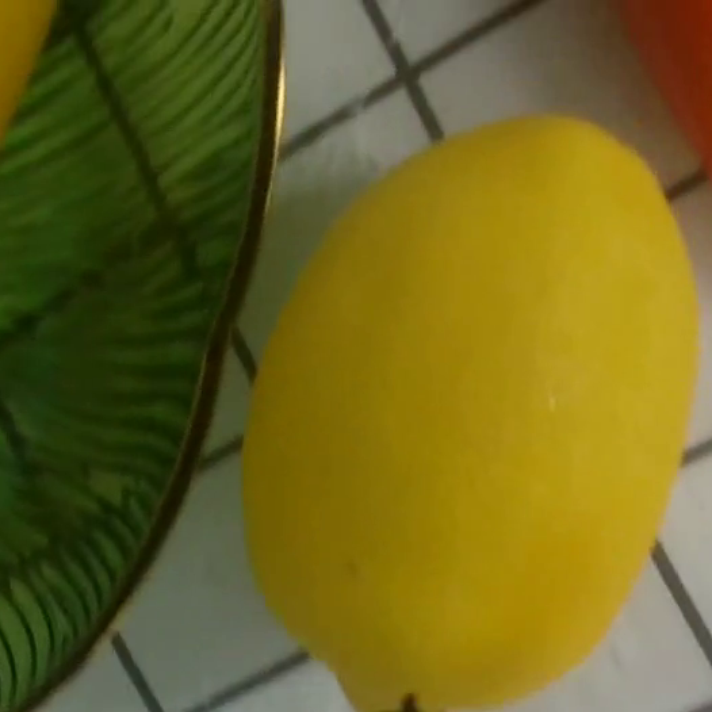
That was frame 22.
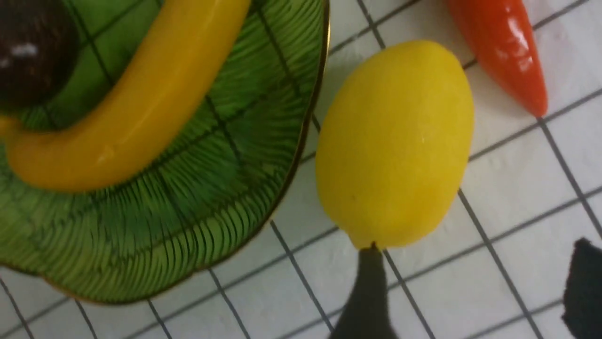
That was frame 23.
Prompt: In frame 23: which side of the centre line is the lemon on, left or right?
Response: right

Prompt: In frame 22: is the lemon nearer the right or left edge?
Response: right

